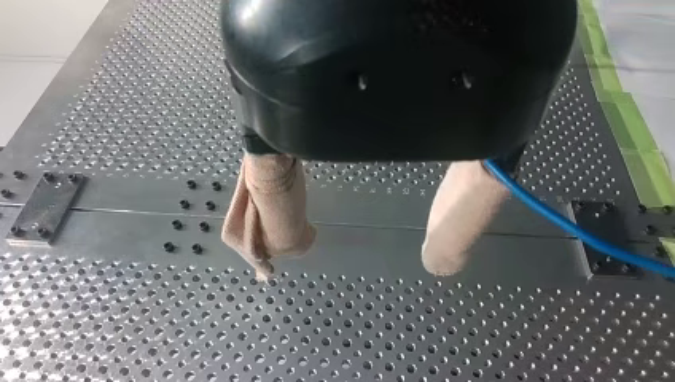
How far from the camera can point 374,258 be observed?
0.525m

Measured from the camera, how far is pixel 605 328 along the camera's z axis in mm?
477

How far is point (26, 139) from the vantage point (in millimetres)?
636

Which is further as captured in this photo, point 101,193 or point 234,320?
point 101,193

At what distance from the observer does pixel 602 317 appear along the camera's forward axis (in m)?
0.485

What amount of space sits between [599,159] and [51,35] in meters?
1.859

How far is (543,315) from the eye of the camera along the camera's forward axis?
486mm

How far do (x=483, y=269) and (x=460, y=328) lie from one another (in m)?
0.075

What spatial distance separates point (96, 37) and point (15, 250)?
1.355ft

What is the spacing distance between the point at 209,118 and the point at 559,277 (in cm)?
48.3

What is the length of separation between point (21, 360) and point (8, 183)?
0.242 metres

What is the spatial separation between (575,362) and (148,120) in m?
0.590

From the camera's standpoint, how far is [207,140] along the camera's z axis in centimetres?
64.0

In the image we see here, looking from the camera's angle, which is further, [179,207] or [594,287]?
[179,207]

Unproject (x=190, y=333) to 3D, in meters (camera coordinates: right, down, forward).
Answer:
(-0.148, 0.123, 0.470)

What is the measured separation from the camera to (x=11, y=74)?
5.932 ft

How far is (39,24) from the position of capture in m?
1.712

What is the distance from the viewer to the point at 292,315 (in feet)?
1.580

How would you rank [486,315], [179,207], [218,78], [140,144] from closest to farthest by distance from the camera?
[486,315], [179,207], [140,144], [218,78]

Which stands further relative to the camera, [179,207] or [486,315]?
[179,207]

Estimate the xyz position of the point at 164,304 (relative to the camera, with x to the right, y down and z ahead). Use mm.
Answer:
(-180, 100, 490)

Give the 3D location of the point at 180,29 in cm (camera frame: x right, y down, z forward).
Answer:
(-26.8, -29.1, 80.1)

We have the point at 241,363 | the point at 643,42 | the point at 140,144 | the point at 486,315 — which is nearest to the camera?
the point at 241,363
